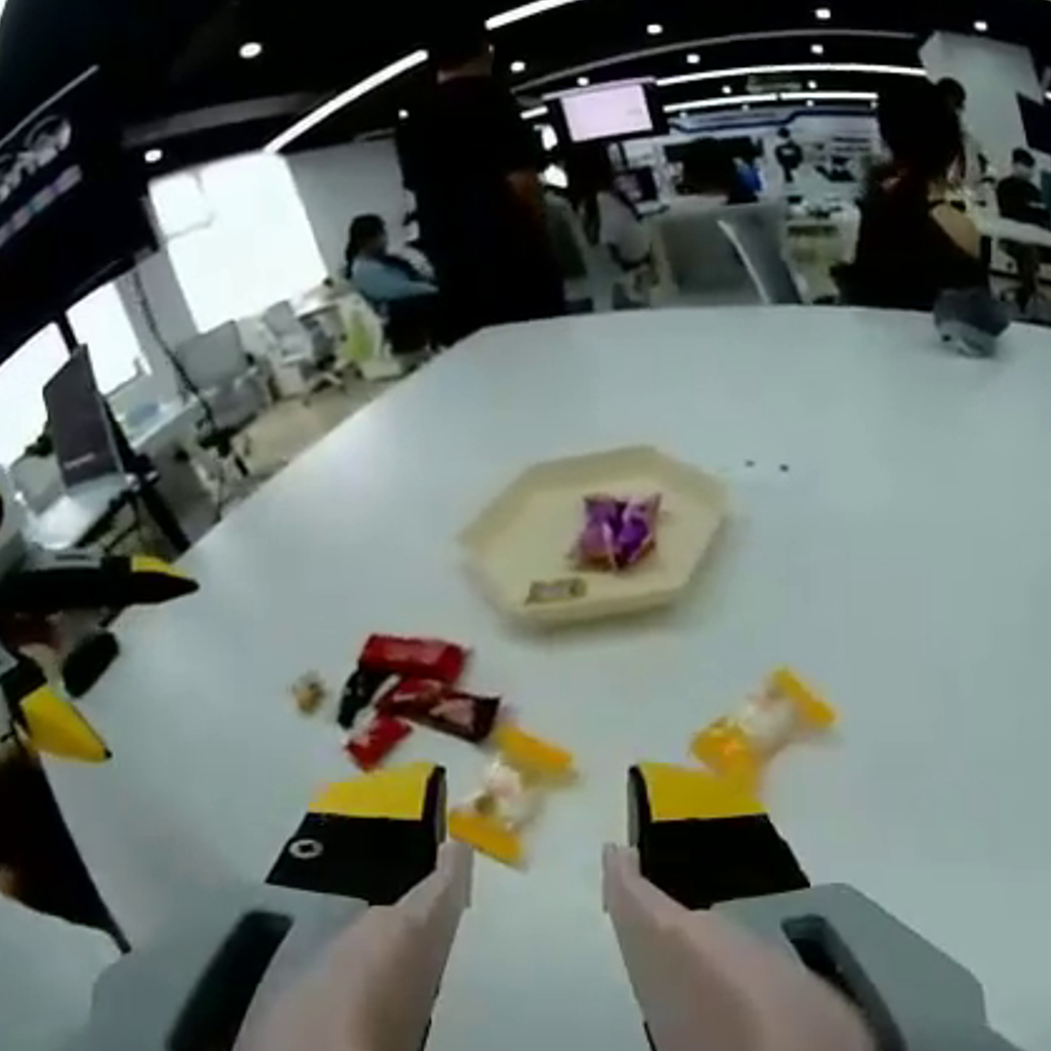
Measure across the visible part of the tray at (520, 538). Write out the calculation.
Physical size ≈ 21.0 cm
Edge pixels: (466, 559), (725, 512)
Size in pixels = √((725 - 466)² + (559 - 512)²) = 263 px
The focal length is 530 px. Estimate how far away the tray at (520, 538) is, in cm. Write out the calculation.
Depth = focal length × physical size / size in pixels = 530 × 21.0 / 263 = 42.3 cm
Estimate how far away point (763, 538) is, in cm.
38.6
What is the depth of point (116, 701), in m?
0.41
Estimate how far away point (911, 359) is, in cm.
57.4
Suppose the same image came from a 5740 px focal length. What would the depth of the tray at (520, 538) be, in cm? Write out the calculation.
Depth = focal length × physical size / size in pixels = 5740 × 21.0 / 263 = 458.3 cm
